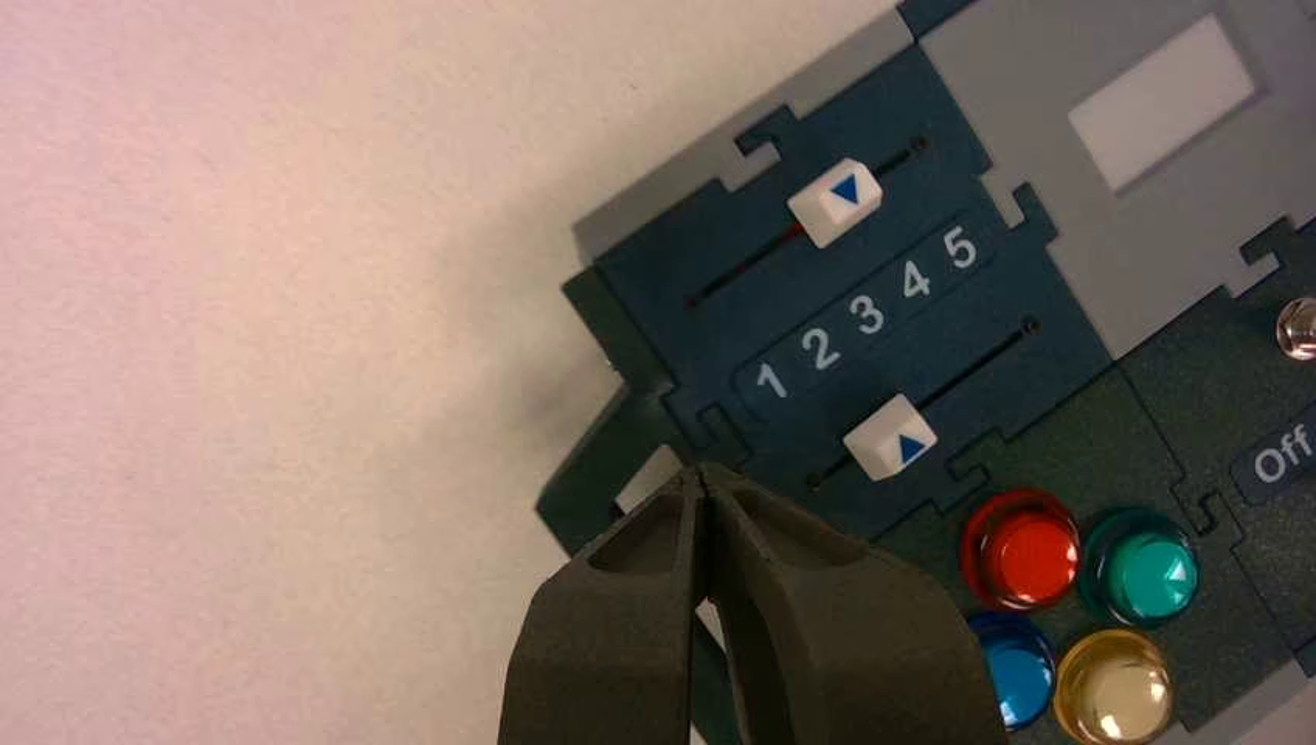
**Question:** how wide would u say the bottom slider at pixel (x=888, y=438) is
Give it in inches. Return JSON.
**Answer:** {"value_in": 0.7}

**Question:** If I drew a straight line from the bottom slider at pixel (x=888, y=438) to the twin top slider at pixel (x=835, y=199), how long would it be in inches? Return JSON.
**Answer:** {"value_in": 2.2}

